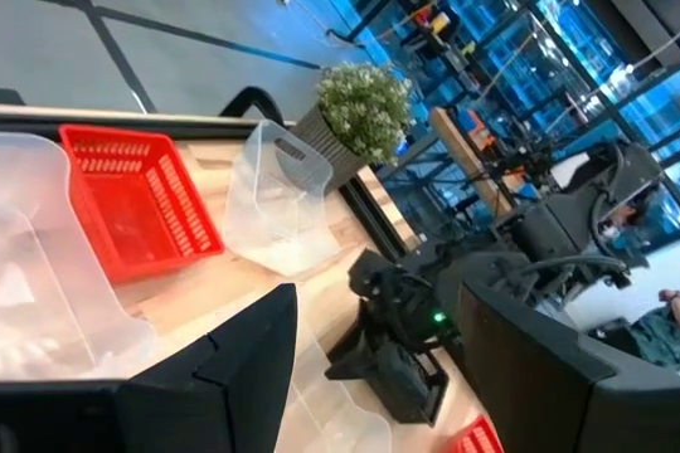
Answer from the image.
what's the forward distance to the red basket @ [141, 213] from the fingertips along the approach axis ~12.9 inches
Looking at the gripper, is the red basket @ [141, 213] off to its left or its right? Left
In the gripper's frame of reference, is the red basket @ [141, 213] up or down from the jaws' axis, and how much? 3.1 inches down
